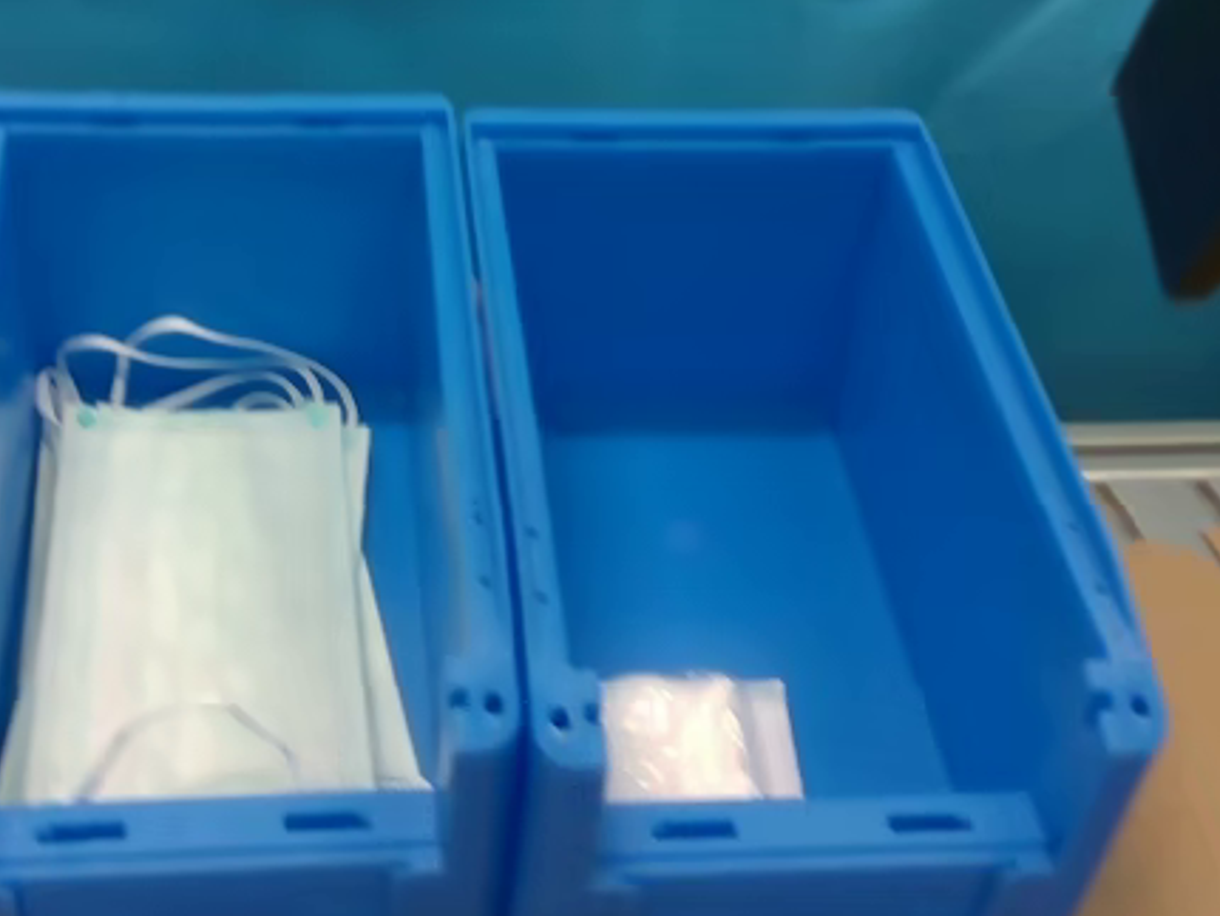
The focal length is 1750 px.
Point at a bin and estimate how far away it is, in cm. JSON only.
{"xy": [795, 534], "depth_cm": 60.0}
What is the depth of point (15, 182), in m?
0.553
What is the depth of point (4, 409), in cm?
53.0
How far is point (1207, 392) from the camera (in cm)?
85.5
